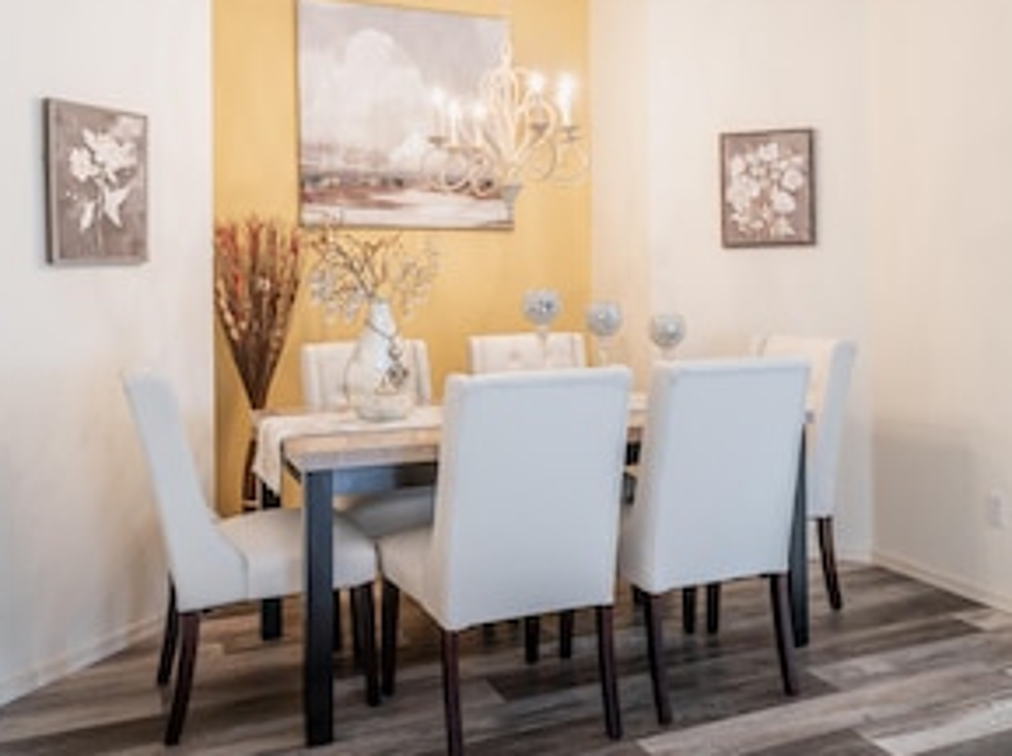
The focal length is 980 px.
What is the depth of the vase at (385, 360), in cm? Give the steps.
Edge pixels: (373, 300), (399, 418)
Physical size ≈ 38.2 cm
Apparent size = √((399 - 373)² + (418 - 300)²) = 121 px
Depth = focal length × physical size / apparent size = 980 × 38.2 / 121 = 309.4 cm
